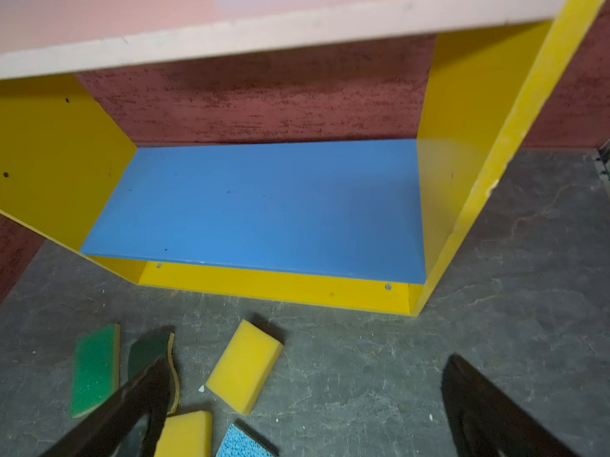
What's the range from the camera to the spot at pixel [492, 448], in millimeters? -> Around 82 mm.
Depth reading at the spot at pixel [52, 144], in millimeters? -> Depth: 372 mm.
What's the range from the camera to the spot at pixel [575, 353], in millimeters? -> Roughly 373 mm from the viewpoint.
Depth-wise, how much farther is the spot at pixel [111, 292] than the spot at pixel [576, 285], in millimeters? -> by 137 mm
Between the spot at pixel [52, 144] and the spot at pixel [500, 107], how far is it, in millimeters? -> Estimated: 503 mm.
